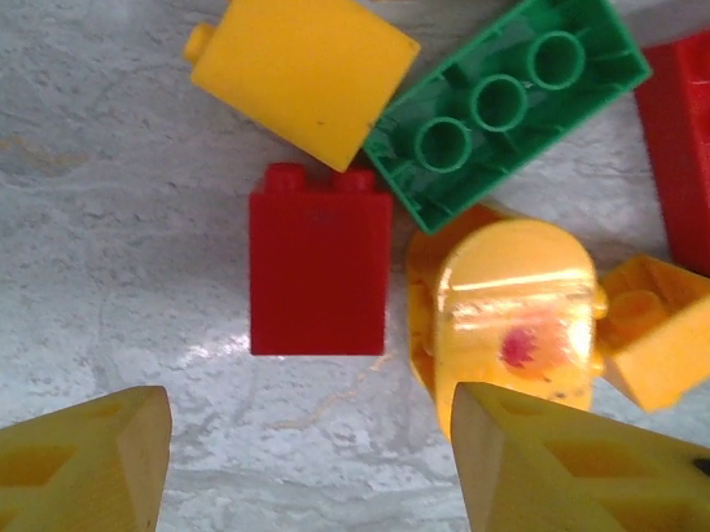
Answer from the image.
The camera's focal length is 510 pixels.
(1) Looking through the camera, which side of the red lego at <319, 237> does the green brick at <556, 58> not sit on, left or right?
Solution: left
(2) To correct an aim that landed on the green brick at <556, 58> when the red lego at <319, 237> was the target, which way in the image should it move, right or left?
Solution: left
